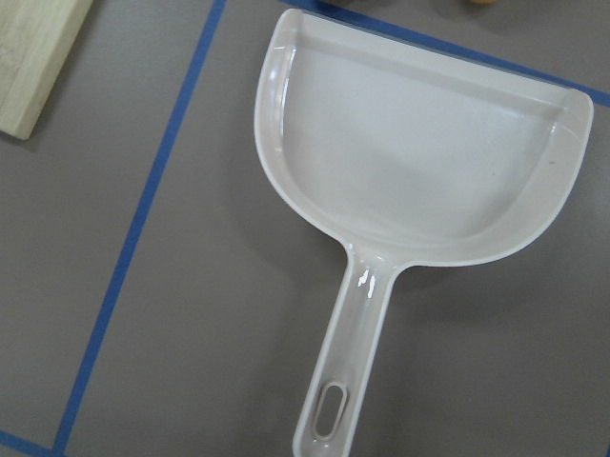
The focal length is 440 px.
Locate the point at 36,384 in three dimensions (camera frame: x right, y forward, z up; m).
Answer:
(-0.212, 0.348, -0.121)

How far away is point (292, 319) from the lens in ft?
1.116

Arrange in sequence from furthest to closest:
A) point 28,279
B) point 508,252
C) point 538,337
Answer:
point 28,279, point 538,337, point 508,252

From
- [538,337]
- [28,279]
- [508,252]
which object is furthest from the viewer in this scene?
[28,279]

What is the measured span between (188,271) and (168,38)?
0.617ft

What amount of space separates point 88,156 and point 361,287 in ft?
0.787

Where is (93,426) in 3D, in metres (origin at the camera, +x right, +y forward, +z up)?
(-0.165, 0.344, -0.152)

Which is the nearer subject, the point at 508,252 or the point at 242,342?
the point at 508,252

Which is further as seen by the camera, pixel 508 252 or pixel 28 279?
pixel 28 279

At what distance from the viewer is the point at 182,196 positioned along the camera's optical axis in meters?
0.349

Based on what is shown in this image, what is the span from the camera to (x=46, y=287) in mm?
351

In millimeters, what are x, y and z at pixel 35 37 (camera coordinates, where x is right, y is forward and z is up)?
(-213, 348, 153)

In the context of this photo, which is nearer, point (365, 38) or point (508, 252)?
point (508, 252)

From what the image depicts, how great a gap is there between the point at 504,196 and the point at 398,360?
0.148m

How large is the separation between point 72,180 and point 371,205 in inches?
9.36

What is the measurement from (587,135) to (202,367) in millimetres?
326

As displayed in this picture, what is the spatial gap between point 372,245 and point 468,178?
9.6 centimetres

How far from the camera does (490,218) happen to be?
0.336 m

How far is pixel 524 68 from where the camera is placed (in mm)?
342

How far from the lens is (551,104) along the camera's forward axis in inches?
13.35

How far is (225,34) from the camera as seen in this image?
1.161 feet

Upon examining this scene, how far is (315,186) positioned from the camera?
1.126 feet

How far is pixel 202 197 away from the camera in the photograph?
0.348m
